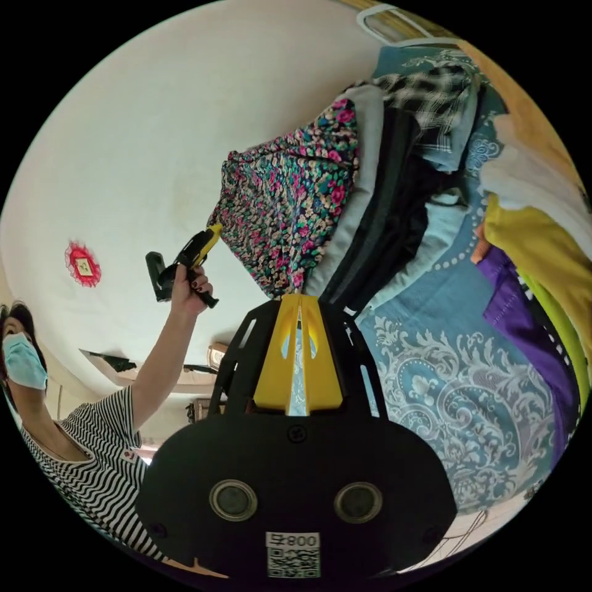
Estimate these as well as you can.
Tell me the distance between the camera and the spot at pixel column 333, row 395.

63 mm

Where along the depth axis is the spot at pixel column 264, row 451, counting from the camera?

39 mm

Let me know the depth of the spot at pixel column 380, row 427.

45 mm

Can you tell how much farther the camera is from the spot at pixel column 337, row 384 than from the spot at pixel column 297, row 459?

29 mm

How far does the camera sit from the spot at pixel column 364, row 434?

44 mm

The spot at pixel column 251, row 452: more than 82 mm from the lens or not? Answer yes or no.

no

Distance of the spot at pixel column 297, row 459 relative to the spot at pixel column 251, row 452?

13 mm

